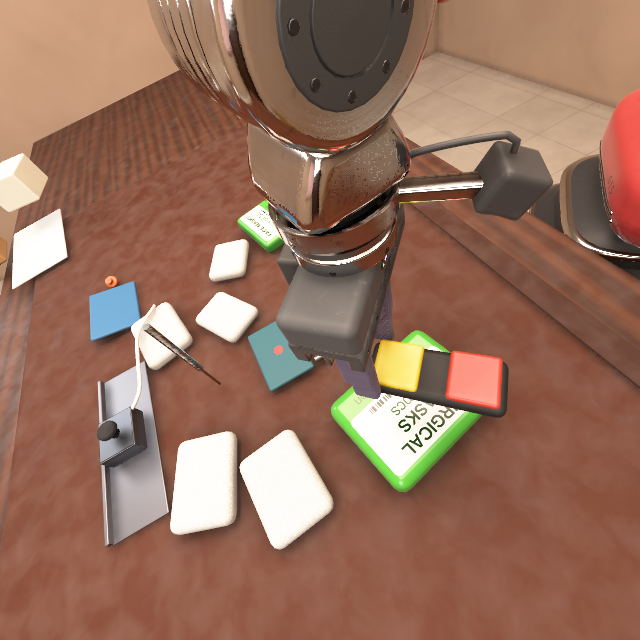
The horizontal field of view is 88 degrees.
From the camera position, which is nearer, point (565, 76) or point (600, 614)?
point (600, 614)

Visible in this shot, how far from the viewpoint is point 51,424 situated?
600 mm

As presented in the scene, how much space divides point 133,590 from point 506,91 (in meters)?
2.909

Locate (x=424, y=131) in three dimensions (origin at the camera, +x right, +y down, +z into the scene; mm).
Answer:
(678, -1222, 2130)

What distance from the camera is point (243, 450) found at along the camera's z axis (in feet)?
1.587

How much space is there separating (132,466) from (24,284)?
81.4 cm

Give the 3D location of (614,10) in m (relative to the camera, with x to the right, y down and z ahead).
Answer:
(1.435, -1.508, 1.601)

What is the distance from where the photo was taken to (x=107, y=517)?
18.25 inches

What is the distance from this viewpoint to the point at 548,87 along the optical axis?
6.738ft

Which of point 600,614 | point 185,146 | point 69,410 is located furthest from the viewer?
point 185,146

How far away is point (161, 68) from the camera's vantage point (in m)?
2.020

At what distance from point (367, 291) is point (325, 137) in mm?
85

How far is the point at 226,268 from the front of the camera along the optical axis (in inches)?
26.52

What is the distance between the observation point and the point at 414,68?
112mm

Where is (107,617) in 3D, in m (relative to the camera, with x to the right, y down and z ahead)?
(-0.266, 0.372, 0.411)

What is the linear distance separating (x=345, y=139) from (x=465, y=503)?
418 millimetres

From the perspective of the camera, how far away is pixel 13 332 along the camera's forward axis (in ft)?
2.807

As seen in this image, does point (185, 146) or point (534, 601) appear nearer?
point (534, 601)

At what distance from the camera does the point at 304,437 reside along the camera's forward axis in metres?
0.471

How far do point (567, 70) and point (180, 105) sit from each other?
217.1 centimetres

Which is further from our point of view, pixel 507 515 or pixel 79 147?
pixel 79 147

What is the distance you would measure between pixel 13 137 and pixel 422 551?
2.829m

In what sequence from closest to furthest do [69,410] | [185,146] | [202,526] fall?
[202,526] → [69,410] → [185,146]
